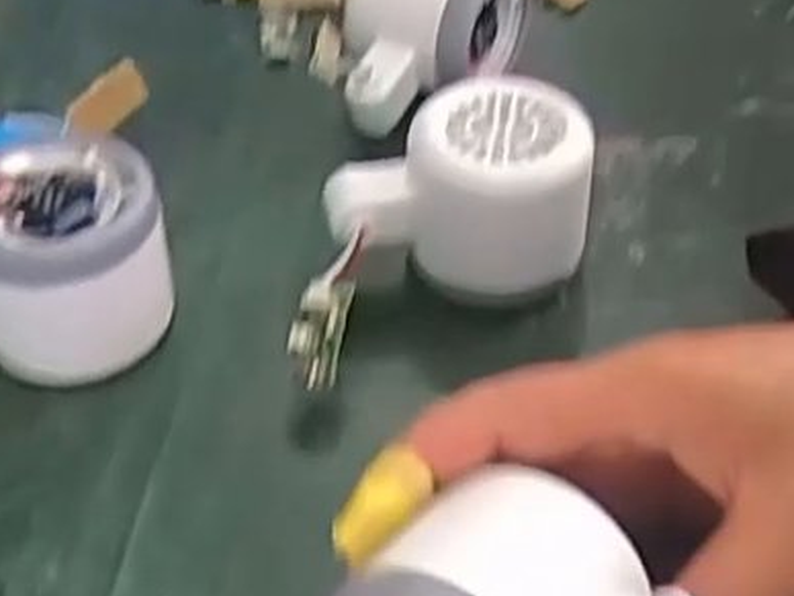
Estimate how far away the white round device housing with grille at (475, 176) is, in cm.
39.2
